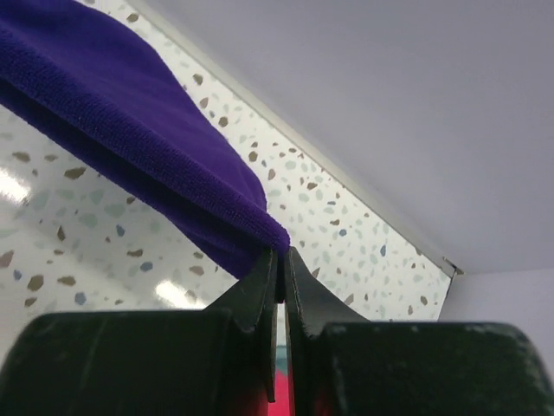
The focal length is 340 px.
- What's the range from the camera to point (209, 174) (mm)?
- 129 millimetres.
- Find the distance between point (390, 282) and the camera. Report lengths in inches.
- 23.8 inches.
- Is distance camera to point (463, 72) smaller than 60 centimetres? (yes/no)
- Yes.
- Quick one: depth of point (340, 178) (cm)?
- 60.9 centimetres.
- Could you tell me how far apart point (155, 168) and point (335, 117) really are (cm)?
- 44.3 centimetres.
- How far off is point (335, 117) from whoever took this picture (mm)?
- 529 millimetres.
